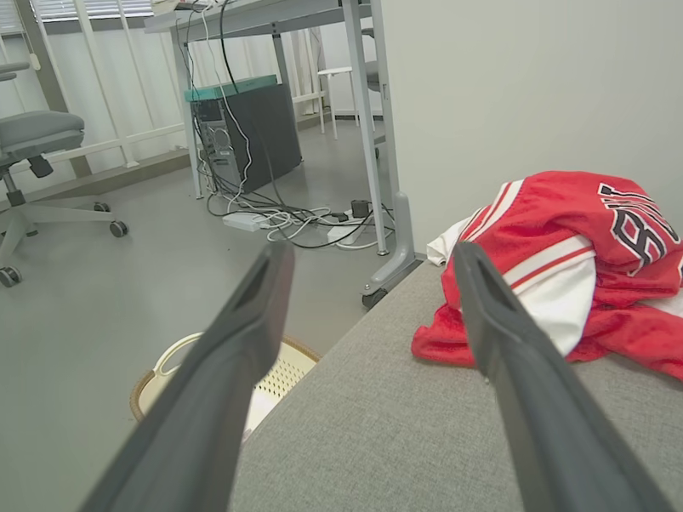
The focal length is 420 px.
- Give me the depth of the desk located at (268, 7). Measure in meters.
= 1.21
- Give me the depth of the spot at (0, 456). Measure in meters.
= 0.91
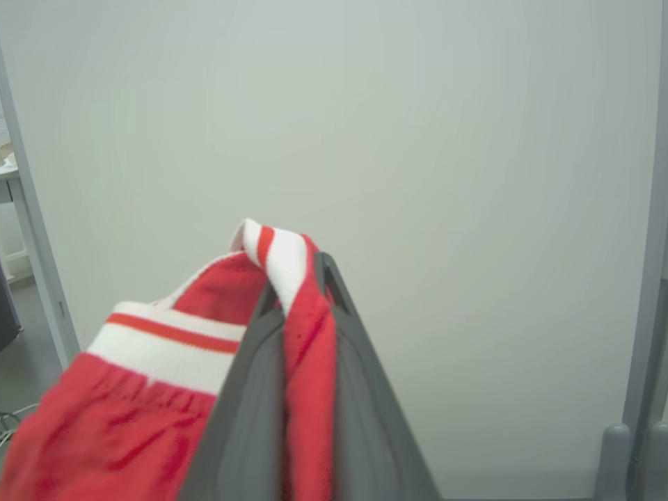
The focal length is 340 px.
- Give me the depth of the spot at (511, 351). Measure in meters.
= 0.55
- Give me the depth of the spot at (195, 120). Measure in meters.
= 0.50
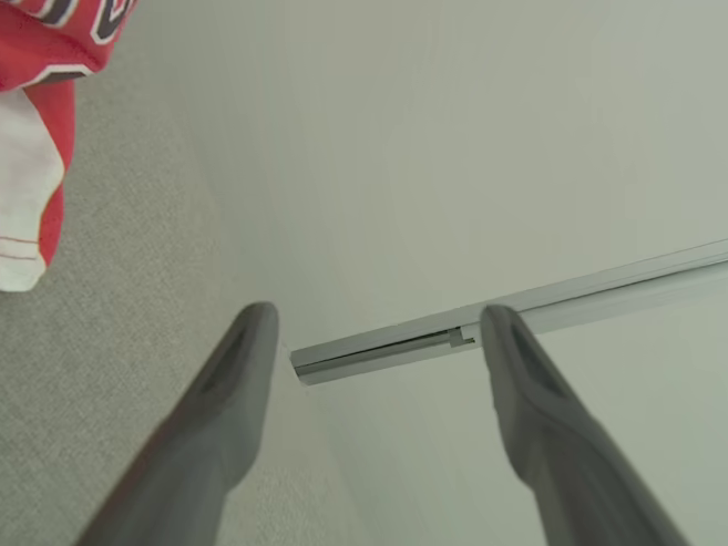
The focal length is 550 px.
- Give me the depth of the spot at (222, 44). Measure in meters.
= 0.64
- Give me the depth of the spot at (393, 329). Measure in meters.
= 0.77
